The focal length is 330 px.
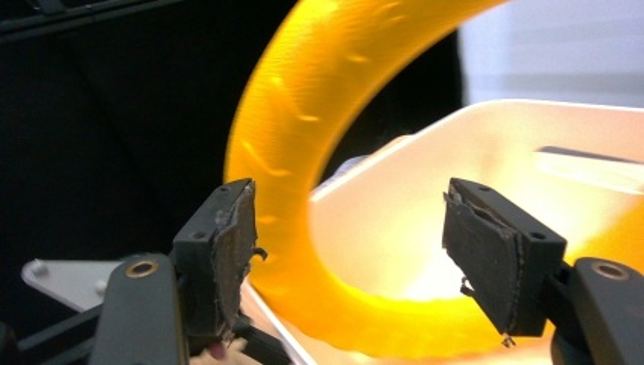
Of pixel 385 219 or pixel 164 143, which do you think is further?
pixel 164 143

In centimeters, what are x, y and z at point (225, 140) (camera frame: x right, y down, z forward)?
(-35.4, -15.3, 121.8)

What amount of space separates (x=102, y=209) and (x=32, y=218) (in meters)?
0.166

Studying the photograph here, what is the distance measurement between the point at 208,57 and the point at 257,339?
1.057 metres

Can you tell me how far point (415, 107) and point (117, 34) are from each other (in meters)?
1.272

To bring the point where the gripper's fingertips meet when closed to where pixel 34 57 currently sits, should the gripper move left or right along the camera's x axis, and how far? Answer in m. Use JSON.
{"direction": "left", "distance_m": 0.739}

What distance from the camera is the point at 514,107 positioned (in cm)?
26.7

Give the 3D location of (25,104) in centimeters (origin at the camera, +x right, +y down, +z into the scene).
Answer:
(-76.6, -20.1, 84.8)

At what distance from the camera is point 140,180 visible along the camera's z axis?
107.9 cm

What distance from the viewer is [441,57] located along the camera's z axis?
5.216 ft

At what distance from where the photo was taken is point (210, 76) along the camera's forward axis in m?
1.116

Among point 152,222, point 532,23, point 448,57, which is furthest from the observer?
point 448,57

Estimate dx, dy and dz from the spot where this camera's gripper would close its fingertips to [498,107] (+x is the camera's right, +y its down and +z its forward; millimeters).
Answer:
(138, -68, 159)

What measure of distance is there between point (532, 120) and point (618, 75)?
147.7 cm

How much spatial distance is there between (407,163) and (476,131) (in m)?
0.075

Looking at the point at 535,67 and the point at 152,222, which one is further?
the point at 535,67

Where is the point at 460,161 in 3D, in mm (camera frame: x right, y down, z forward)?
(126, -18, 299)

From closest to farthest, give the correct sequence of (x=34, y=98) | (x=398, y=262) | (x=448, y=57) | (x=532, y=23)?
(x=398, y=262)
(x=34, y=98)
(x=532, y=23)
(x=448, y=57)

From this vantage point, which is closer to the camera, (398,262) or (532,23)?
(398,262)

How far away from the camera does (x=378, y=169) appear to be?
25.4 cm

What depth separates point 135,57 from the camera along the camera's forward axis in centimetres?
96.9

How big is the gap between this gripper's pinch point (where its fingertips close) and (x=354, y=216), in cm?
14.3

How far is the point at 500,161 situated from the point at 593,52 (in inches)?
57.24

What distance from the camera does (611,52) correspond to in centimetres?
127.1

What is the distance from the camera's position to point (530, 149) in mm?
283

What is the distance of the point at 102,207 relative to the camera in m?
1.030

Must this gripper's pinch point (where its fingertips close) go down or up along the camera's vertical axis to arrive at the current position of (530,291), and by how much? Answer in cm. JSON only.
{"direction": "down", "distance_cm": 1.8}
